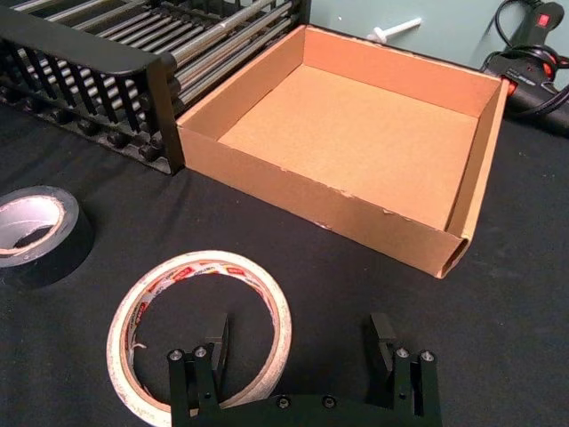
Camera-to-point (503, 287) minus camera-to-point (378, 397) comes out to 4 centimeters.
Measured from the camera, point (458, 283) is 21 centimeters away.
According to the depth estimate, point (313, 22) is 47 centimeters from the camera.
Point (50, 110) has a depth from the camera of 30 centimeters.
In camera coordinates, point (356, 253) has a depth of 22 centimeters.
